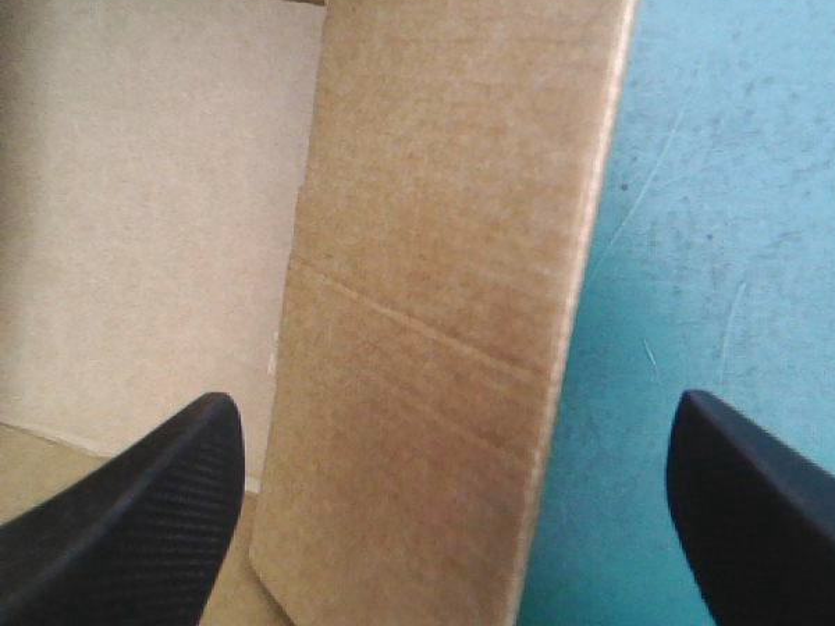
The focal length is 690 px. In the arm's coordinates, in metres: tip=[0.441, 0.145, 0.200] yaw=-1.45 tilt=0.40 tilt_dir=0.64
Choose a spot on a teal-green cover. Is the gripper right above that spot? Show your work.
Teal-green cover: at (752, 167)
Spot straight below the gripper: (468, 415)
Offset right in the picture ≈ 0.074 m
Offset up in the picture ≈ 0.062 m
Picture right, in the arm's axes = (cos(yaw), sin(yaw)) = (cos(-1.45), sin(-1.45)) = (0.121, -0.993)
Picture up, in the arm's axes = (-sin(yaw), cos(yaw)) = (0.993, 0.121)
Move = offset right · picture right + offset up · picture up = 0.074 · (0.121, -0.993) + 0.062 · (0.993, 0.121) = (0.071, -0.066) m
New position = tip + move = (0.441, 0.145) + (0.071, -0.066) = (0.512, 0.079) m
Length of the move = √(0.071² + (-0.066)²) = 0.097 m
Lined up (within 0.02 m)? 0.097 ≥ 0.02, so no
